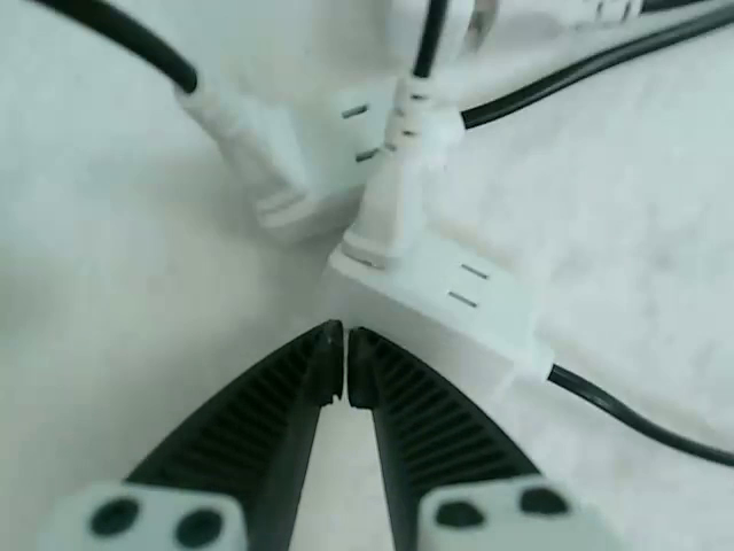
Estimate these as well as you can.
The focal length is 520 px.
Q1. Please report the distance between the lens and the seated plug at pixel (389, 201). Answer in cm.
A1. The camera is separated from the seated plug at pixel (389, 201) by 11.1 centimeters.

Q2. Find which of point (145, 349) and the outlet block at pixel (442, 303) lies farther from the camera.
A2. In terms of distance to the camera, between point (145, 349) and the outlet block at pixel (442, 303) the larger belongs to point (145, 349).

Q3. Is the gap between the camera and point (522, 330) smaller than 5.4 centimeters? (yes/no)
A3. No

Q4. Need depth of point (356, 180) from the camera. Answer in cm.
A4. In camera coordinates, point (356, 180) has a depth of 12.4 centimeters.

Q5. Tell me how much more distant point (526, 39) is than point (288, 493). Answer in cm.
A5. Point (526, 39) is more remote from the camera than point (288, 493) by 4.1 centimeters.

